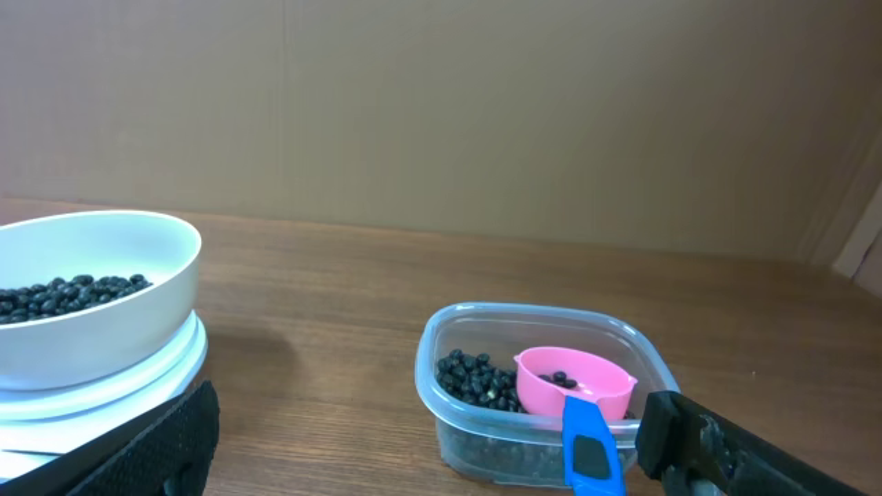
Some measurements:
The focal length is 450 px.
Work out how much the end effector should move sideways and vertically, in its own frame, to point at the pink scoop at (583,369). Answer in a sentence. Move the gripper 10.5cm right and 14.3cm down.
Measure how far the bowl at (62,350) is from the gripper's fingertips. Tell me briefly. Around 26.4cm, I'd say.
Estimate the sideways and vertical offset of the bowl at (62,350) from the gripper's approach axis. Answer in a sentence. You'd move 21.3cm left and 8.7cm down.
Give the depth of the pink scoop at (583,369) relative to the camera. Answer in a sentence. The pink scoop at (583,369) sits about 32.2cm away.
